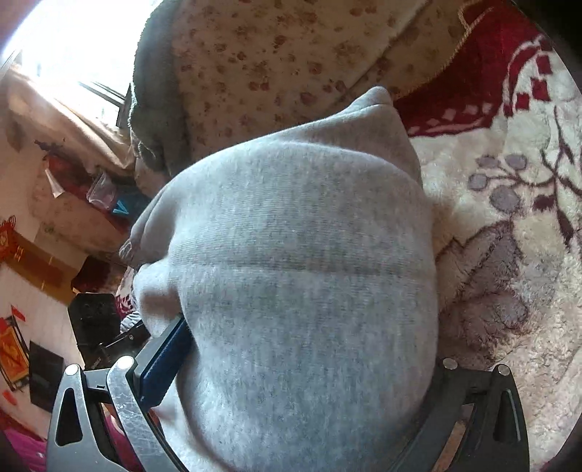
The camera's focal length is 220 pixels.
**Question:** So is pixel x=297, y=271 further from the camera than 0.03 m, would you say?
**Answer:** yes

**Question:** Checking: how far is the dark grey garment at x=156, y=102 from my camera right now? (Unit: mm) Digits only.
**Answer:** 460

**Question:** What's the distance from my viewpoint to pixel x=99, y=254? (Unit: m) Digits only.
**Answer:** 1.358

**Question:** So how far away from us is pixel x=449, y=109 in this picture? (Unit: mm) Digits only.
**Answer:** 182

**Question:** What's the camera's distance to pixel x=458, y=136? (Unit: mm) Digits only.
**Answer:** 156

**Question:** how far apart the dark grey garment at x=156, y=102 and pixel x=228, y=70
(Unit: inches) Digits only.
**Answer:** 11.1

